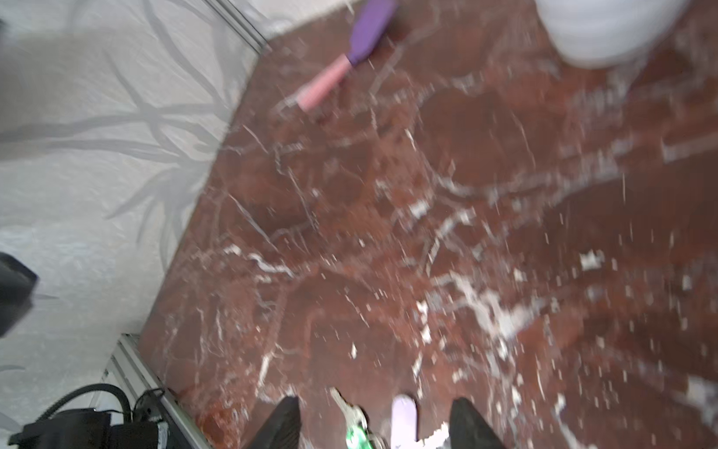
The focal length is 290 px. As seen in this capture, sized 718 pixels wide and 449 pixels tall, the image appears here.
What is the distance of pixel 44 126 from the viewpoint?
555mm

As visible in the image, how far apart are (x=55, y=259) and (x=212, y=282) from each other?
32.9 centimetres

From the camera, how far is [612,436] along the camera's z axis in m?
0.18

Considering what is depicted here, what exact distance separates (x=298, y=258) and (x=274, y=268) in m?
0.05

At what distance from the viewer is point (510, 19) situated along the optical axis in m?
0.34

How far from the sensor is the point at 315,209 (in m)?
0.42

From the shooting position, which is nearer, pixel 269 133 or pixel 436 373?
pixel 436 373

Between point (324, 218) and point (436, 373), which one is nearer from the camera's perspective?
point (436, 373)

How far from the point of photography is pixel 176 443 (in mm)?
409

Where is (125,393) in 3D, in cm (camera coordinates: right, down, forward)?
(-43.9, 29.9, 55.9)

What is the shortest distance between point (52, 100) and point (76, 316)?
1.257 feet

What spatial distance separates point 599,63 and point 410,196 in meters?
0.20

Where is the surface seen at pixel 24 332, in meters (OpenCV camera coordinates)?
(-0.615, 0.187, 0.559)

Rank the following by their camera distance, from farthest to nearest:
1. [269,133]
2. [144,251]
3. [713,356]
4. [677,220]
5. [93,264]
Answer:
[144,251] > [93,264] > [269,133] > [677,220] > [713,356]

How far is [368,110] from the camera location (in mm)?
431

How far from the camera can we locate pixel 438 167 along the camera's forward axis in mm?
327

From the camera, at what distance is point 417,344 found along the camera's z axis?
0.890ft

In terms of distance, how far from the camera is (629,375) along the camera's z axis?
0.18 meters

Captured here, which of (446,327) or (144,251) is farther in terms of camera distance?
(144,251)

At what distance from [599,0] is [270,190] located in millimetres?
446

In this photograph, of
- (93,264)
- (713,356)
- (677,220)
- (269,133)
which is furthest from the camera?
(93,264)

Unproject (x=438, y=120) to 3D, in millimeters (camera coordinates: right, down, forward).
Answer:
(94, -113, 350)

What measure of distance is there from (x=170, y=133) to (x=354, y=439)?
27.96 inches
